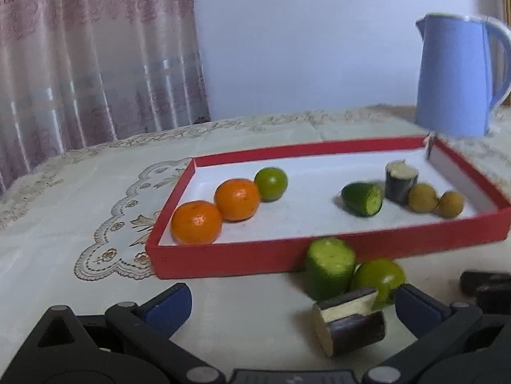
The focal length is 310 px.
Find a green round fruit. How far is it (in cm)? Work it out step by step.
Position in the image: (271, 180)
Opposite edges: (266, 167), (278, 199)
Size in the image = √((278 - 266)² + (199 - 167)²) = 34 px
Physical size ≈ 3.4 cm
Depth = focal length × physical size / size in the image = 310 × 3.4 / 34 = 31.0 cm
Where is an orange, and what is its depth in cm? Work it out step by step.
Position in the image: (195, 221)
Opposite edges: (170, 222), (222, 222)
Size in the image = 222 - 170 = 52 px
Physical size ≈ 4.5 cm
Depth = focal length × physical size / size in the image = 310 × 4.5 / 52 = 26.8 cm
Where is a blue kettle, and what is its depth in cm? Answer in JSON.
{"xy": [455, 99], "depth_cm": 47.7}
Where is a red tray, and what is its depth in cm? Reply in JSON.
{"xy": [485, 219], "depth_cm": 22.1}
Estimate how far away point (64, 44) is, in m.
0.671
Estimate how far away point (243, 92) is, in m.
1.250
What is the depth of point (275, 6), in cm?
102.4
